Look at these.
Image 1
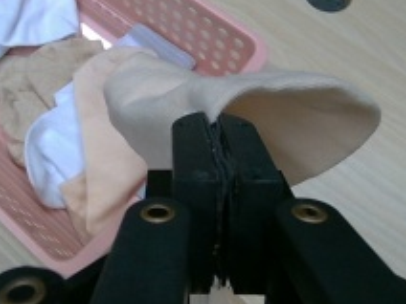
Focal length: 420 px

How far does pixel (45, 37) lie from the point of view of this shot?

~367 millimetres

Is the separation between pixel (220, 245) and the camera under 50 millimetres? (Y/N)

N

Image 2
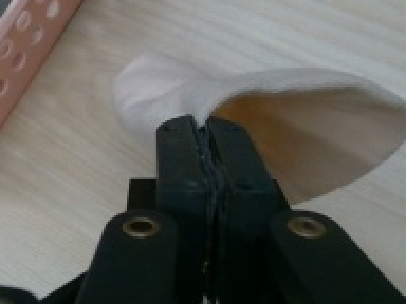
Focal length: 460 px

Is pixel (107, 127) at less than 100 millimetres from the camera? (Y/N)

N

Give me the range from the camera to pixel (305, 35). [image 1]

~402 millimetres

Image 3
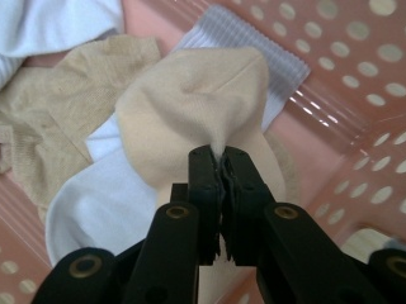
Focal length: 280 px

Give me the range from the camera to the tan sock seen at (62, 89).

~154 millimetres

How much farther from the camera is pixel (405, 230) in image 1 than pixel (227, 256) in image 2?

270 millimetres

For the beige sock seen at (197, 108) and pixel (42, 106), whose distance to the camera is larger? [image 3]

pixel (42, 106)

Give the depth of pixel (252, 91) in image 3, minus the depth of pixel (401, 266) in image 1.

-222 millimetres

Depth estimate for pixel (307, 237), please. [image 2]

~72 millimetres

